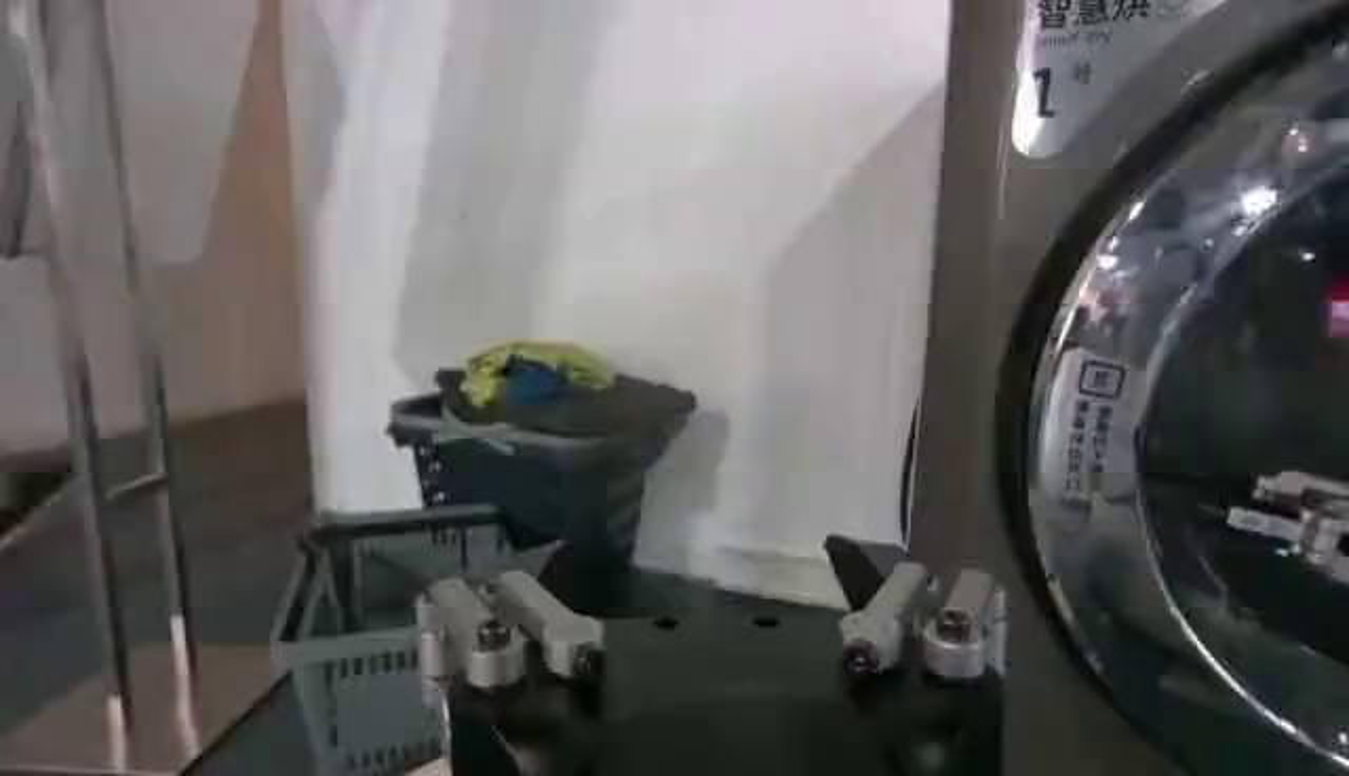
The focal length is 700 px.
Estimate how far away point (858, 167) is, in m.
1.207
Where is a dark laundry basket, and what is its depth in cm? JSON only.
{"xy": [551, 458], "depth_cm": 110.5}
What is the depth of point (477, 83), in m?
1.430
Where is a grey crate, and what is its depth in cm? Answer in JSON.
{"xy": [428, 536], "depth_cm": 117.0}
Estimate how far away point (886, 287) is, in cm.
122.7
